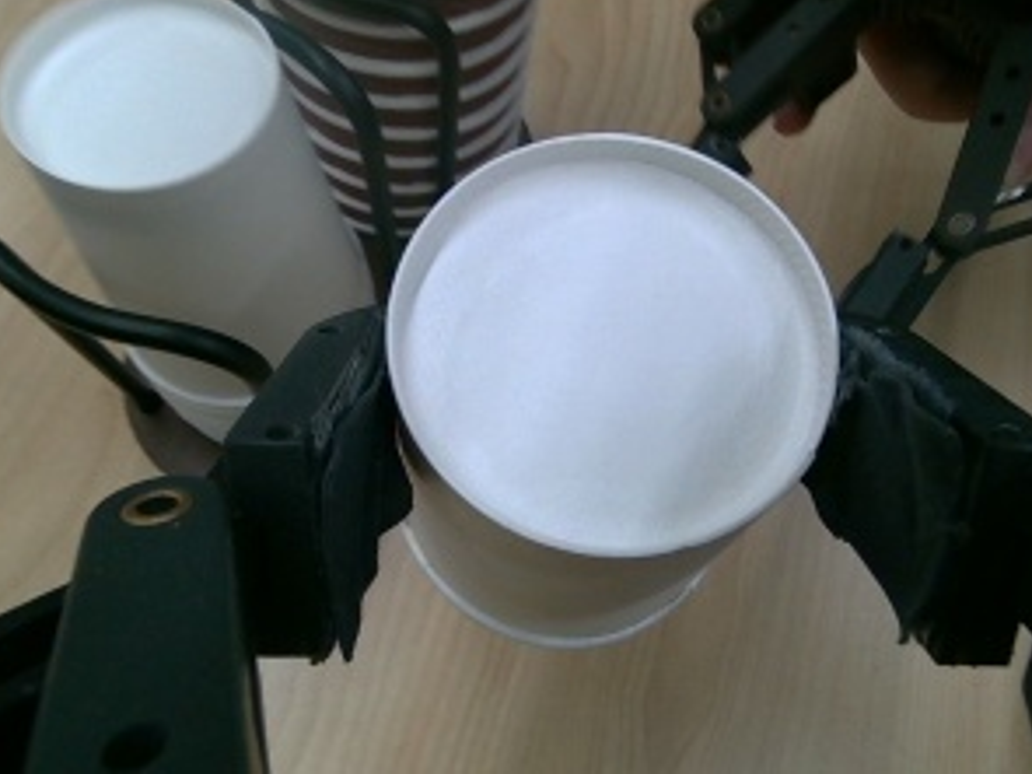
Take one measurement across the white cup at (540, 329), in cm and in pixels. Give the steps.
Actual size ≈ 5.1 cm
Opposite edges: (430, 219), (740, 529)
Apparent size = sqrt((740 - 430)^2 + (529 - 219)^2) = 438 px
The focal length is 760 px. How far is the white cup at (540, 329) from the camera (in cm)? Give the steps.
Distance = focal length * actual size / apparent size = 760 * 5.1 / 438 = 8.8 cm
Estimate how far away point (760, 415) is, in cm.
8.7
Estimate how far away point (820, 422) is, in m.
0.09
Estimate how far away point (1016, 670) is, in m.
0.26
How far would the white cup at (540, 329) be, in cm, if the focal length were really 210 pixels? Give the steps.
Distance = focal length * actual size / apparent size = 210 * 5.1 / 438 = 2.4 cm
